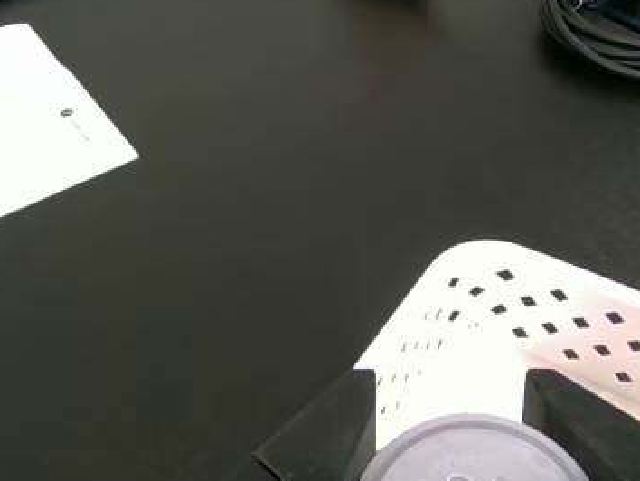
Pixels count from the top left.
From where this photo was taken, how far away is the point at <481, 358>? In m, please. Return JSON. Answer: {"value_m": 0.325}
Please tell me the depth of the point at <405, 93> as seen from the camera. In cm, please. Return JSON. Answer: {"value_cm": 48.2}
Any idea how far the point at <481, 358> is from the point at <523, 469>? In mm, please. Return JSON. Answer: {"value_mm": 255}
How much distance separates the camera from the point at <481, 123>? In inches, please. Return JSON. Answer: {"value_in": 17.8}
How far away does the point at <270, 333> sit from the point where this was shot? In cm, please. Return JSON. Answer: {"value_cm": 34.6}
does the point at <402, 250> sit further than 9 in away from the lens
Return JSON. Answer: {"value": true}
